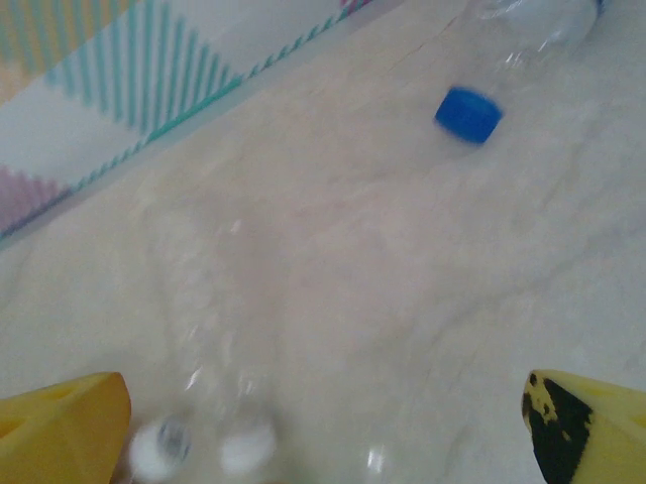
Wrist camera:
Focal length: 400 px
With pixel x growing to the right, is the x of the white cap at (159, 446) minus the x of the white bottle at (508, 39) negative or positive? negative
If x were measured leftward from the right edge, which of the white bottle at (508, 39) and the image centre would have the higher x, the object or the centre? the centre
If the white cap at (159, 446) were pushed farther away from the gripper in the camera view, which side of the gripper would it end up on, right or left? left
